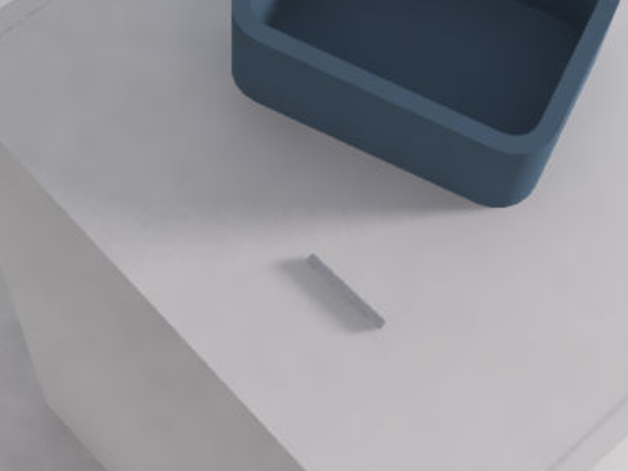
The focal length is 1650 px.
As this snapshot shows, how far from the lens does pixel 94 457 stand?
3.659 feet

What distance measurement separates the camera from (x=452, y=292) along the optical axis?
2.209 feet

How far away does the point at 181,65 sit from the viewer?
27.91 inches

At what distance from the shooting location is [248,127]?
0.70 metres

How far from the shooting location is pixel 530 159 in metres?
0.65

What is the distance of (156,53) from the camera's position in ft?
2.33

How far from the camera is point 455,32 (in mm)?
719

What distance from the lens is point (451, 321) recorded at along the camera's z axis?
2.193 feet

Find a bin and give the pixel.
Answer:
[422,27]
